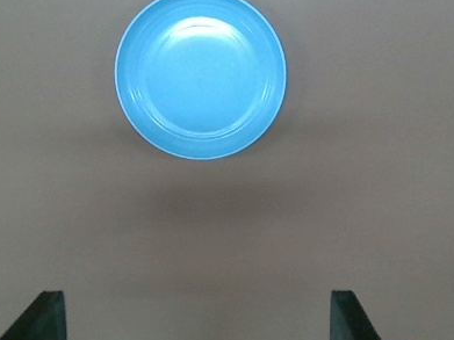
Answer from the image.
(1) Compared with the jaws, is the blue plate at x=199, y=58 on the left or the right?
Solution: left
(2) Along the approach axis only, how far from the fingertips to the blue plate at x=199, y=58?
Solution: 38.0 cm
